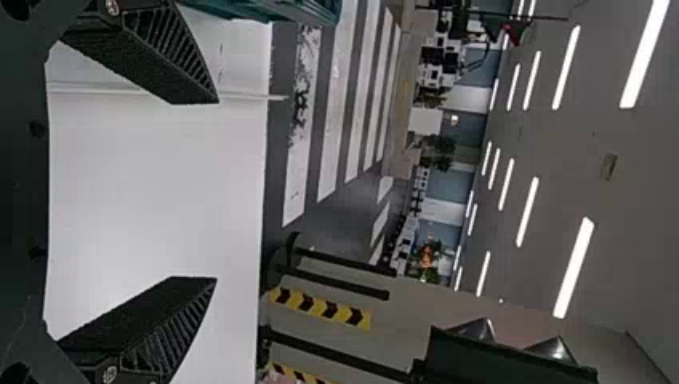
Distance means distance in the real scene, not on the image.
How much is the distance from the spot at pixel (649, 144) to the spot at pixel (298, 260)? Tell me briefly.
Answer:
Looks like 3.11m.
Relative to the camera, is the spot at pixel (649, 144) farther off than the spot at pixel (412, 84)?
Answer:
no
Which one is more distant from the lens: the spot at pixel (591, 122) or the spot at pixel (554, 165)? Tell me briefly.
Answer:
Probably the spot at pixel (554, 165).
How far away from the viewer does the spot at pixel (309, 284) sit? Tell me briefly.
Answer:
Roughly 2.77m.
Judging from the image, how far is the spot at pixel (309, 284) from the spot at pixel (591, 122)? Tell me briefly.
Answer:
3.82m or so.
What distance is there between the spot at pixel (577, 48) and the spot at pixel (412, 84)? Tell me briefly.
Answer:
About 3.01m, straight-line.
